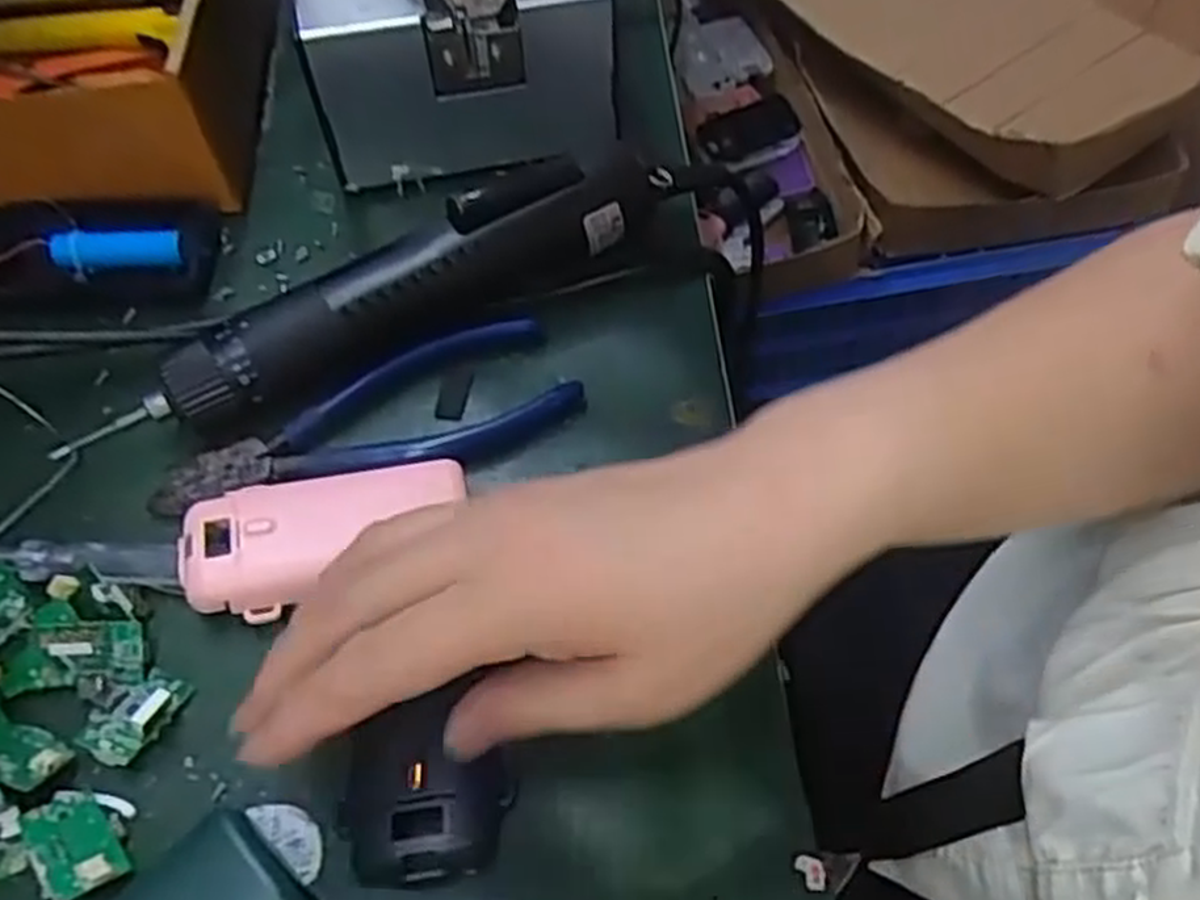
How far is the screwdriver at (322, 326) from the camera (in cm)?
37.7
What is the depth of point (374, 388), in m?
0.358
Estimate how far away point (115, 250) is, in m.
0.399
